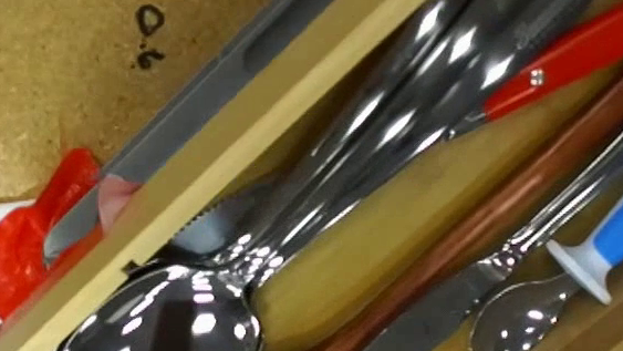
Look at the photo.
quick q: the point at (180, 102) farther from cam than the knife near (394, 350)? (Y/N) Y.
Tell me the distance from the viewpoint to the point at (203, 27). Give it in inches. 14.9 in.
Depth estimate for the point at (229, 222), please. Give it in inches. 10.2 in.
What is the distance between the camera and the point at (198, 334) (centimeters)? 25.7 cm.
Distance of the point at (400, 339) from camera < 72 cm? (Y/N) Y.
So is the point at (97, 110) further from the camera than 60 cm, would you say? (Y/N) N.
